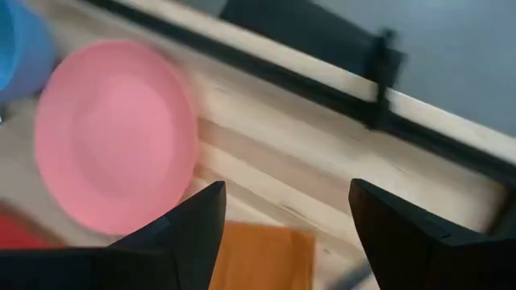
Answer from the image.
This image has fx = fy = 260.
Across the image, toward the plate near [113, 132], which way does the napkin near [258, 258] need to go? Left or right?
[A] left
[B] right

A

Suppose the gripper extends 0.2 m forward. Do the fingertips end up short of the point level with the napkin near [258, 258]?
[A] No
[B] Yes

A

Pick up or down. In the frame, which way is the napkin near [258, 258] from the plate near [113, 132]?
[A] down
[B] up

A

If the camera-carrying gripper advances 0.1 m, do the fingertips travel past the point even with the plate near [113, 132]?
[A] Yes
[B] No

B

